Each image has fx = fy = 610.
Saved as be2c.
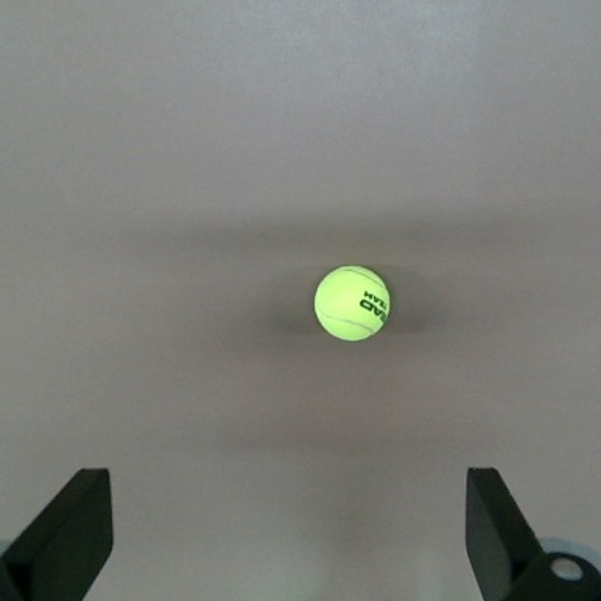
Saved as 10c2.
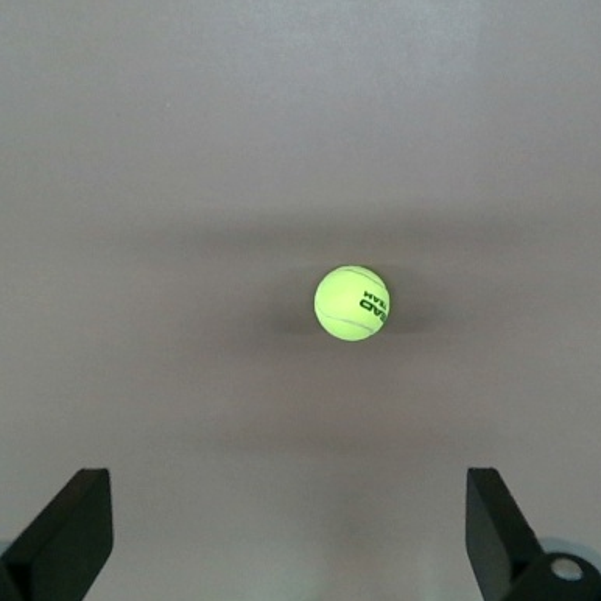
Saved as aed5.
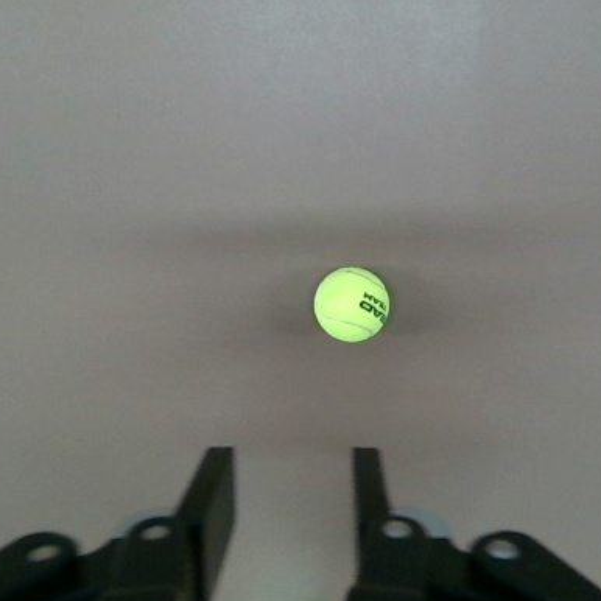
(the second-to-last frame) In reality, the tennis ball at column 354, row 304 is 6 centimetres wide.
